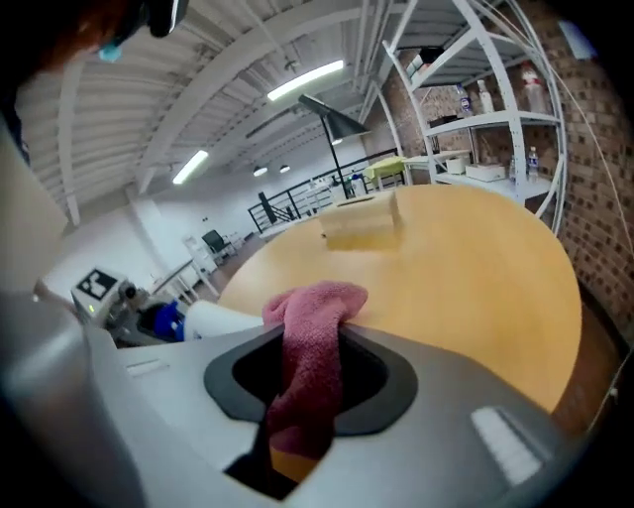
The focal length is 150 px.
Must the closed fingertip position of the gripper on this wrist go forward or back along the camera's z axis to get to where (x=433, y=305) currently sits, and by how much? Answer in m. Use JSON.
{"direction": "forward", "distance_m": 0.064}

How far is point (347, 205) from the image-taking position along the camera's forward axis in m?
0.435

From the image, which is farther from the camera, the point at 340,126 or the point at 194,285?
the point at 194,285

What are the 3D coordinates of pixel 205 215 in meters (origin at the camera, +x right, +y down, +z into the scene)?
(-3.003, -0.900, 3.540)

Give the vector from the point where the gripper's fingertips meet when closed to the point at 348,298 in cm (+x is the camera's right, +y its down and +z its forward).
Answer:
(3.2, -1.6, 0.1)

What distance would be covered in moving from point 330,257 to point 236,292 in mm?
319

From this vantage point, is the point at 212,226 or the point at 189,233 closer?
the point at 189,233

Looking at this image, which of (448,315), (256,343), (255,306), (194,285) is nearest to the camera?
(256,343)

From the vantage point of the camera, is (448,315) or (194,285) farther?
(194,285)

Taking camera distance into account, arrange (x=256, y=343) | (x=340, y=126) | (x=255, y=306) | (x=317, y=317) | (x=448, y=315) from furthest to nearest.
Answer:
(x=340, y=126)
(x=255, y=306)
(x=448, y=315)
(x=317, y=317)
(x=256, y=343)

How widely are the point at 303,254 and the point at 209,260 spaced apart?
3839 millimetres

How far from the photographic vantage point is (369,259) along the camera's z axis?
31.9 cm

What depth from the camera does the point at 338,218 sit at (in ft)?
1.477

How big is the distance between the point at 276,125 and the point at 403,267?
4.508 metres

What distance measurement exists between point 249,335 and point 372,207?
388mm

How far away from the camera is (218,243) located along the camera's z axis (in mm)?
3492

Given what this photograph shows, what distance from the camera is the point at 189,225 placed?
3086 millimetres

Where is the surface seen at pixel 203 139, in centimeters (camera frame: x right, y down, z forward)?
(-243.7, -238.6, 238.8)

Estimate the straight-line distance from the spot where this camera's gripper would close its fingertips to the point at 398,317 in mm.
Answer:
151

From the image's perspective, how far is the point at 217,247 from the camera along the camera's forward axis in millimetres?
3445

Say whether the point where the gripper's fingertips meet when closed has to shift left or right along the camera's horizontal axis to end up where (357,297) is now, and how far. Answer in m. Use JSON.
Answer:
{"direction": "right", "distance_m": 0.039}

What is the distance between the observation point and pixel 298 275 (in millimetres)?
385

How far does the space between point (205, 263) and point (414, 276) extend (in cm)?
410.6

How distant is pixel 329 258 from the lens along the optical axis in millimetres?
393

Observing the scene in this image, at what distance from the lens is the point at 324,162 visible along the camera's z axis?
189.84 inches

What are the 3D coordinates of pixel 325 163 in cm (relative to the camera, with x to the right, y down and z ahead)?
(35.8, -298.5, 483.5)
